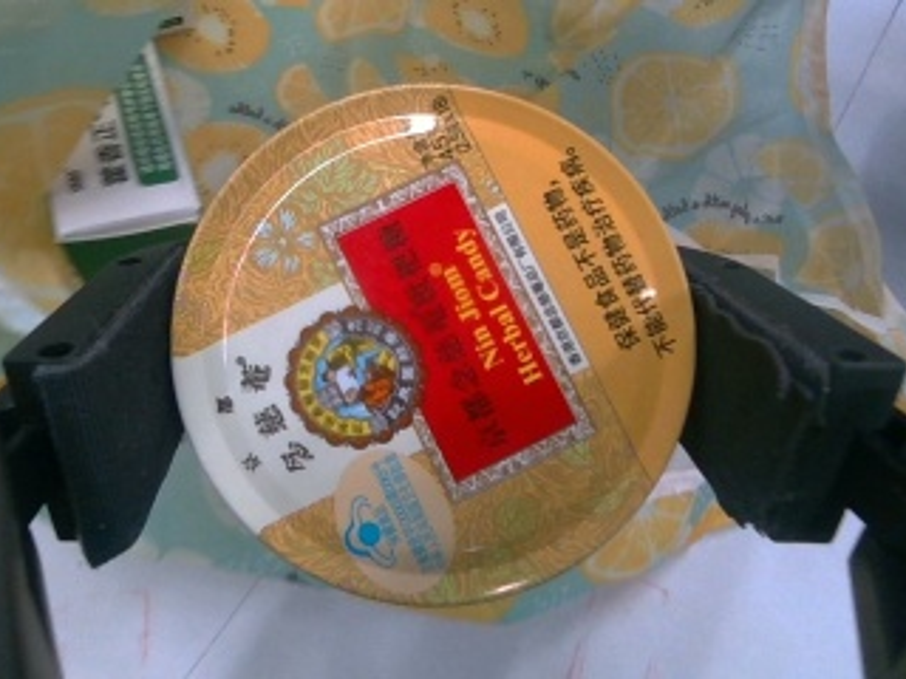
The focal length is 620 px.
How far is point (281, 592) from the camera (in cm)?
18.5
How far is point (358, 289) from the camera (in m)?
0.083
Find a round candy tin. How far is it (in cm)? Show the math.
Location: (431, 340)
Endpoints: (174, 345), (692, 345)
Span in pixels = 692 - 174 = 518 px
True span ~ 7.1 cm
Distance from the camera = focal length * true span / span in pixels = 620 * 7.1 / 518 = 8.5 cm
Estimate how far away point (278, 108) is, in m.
0.242
